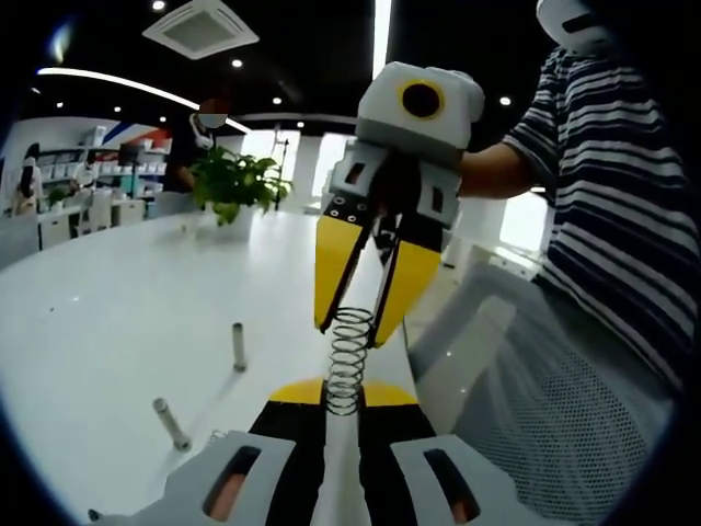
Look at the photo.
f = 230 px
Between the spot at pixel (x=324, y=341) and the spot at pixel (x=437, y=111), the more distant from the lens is the spot at pixel (x=324, y=341).
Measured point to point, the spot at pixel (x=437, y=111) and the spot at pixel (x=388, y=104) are 31 mm apart.
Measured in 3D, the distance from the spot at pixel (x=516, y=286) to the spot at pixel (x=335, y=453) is 254 mm.
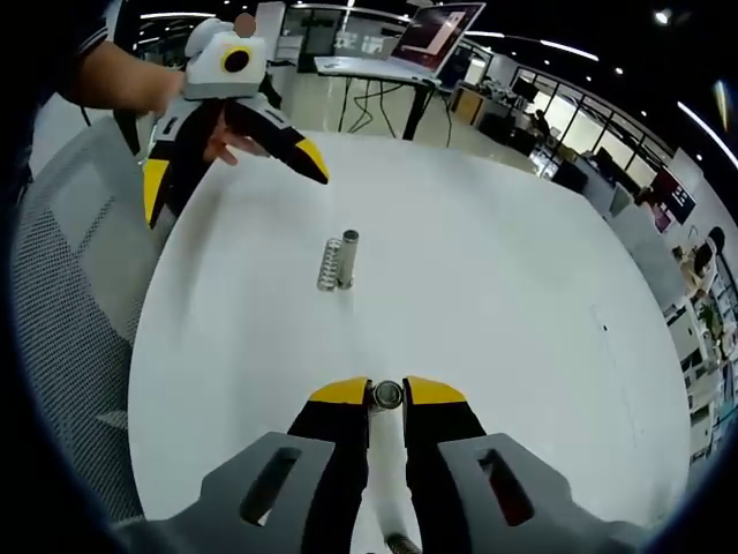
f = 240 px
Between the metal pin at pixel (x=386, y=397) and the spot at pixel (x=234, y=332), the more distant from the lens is the spot at pixel (x=234, y=332).
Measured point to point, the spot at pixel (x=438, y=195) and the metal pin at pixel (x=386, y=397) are 317 mm apart.
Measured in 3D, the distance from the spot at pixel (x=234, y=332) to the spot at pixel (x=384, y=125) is 3044 mm.
